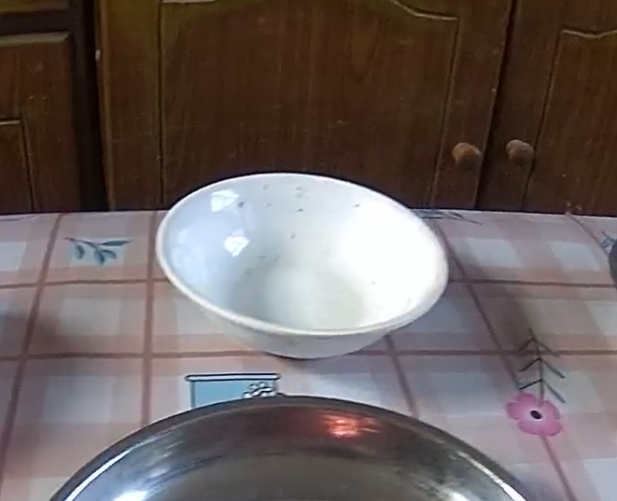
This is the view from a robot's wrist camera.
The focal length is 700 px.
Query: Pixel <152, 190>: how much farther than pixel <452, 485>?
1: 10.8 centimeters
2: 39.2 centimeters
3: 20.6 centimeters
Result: 2
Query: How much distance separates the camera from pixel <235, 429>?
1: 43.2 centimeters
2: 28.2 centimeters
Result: 2
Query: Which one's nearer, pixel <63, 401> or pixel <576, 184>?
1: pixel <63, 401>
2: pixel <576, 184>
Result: 1
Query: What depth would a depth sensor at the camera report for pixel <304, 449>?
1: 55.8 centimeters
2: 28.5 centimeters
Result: 2
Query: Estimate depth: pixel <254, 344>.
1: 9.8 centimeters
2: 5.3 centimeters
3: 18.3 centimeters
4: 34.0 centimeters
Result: 4
